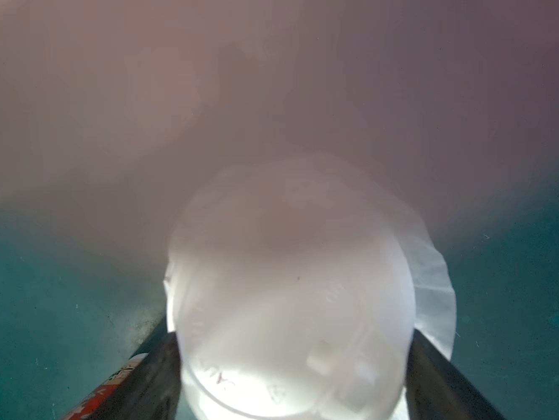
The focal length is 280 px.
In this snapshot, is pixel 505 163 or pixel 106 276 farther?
pixel 106 276

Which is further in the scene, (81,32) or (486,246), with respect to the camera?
(81,32)

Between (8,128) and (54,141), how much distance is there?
0.184 feet

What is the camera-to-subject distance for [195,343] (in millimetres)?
86

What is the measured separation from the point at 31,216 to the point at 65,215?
0.129 feet

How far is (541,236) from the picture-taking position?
273mm

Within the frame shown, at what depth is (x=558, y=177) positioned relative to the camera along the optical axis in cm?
26.9

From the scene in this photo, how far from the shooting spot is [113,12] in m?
0.297

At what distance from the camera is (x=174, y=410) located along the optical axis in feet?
0.316

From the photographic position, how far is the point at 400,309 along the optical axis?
3.42 inches

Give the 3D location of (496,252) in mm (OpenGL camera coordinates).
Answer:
(215, -39, -278)

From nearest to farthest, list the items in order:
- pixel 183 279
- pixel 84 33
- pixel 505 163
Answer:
pixel 183 279 < pixel 505 163 < pixel 84 33

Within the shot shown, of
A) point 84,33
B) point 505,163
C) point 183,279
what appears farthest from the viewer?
point 84,33

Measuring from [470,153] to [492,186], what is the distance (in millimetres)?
37

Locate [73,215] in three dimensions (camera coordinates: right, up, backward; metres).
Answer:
(-0.224, -0.005, -0.313)

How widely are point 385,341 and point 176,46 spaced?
1.044 ft

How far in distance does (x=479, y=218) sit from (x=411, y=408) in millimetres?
248

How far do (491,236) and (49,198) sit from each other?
0.464 meters

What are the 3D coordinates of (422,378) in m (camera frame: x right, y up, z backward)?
(0.042, -0.045, -0.084)

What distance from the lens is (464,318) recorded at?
11.17 inches

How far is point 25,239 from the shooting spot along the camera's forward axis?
0.320 metres

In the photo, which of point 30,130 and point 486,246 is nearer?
point 486,246

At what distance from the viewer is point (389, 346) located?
3.38 inches
